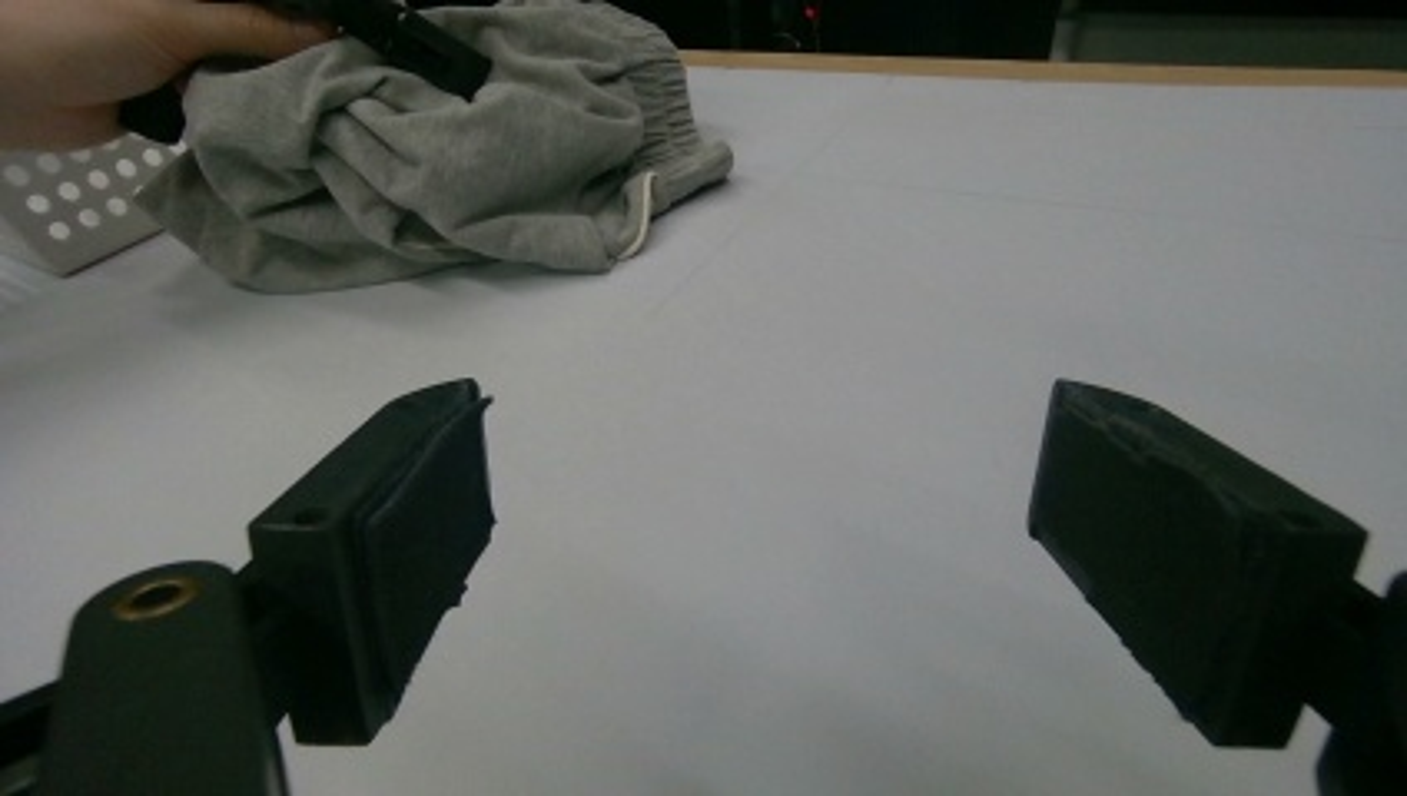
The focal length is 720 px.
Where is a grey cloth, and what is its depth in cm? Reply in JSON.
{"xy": [353, 180], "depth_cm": 28.9}
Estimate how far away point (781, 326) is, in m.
0.27
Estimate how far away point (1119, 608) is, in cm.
8.1
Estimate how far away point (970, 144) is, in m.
0.36
